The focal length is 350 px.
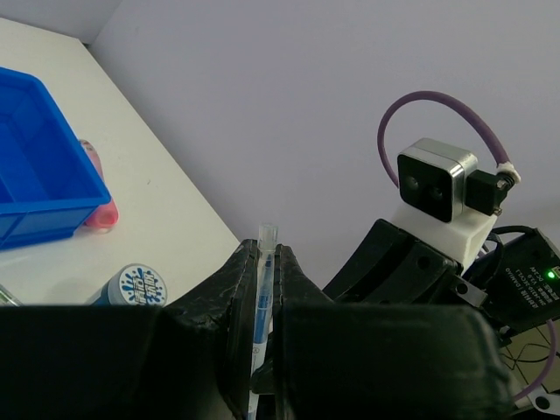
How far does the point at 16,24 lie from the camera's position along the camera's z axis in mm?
598

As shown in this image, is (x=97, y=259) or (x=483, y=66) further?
(x=483, y=66)

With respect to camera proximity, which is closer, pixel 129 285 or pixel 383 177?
pixel 129 285

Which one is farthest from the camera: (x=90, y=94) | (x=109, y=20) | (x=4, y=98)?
(x=109, y=20)

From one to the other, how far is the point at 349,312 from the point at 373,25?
683mm

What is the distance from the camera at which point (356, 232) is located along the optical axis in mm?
707

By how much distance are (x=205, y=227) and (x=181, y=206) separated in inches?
2.43

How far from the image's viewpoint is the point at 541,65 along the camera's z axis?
1.802ft

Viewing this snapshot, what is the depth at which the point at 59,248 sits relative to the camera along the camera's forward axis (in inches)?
16.10

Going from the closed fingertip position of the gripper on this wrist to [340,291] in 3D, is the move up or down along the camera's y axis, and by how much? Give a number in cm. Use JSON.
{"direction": "down", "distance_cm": 3.0}

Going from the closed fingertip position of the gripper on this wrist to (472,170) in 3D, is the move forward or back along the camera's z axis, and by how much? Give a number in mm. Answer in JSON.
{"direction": "forward", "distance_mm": 45}

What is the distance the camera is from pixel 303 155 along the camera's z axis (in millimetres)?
698

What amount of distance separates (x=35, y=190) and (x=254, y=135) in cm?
40.6

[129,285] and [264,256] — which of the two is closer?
[264,256]

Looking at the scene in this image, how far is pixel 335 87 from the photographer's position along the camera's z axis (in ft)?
2.128

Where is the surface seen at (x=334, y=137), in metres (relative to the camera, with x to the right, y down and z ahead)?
(0.107, -0.147, 0.673)

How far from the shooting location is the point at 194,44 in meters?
0.700

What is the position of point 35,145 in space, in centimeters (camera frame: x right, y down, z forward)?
(-31.2, -8.6, 43.4)

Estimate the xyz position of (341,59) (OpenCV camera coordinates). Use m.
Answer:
(0.114, -0.284, 0.633)

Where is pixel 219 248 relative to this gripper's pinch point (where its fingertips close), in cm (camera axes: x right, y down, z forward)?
(-11.2, 5.3, 51.7)

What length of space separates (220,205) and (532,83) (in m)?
0.623

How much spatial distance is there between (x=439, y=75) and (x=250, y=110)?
35.7cm

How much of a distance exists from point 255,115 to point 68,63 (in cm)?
36.8

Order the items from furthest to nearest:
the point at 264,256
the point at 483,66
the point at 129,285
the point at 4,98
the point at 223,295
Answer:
1. the point at 483,66
2. the point at 4,98
3. the point at 129,285
4. the point at 264,256
5. the point at 223,295

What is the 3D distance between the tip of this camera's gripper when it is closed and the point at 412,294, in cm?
9.0

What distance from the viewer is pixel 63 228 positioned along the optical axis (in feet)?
1.325

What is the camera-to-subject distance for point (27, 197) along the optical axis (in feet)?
1.352
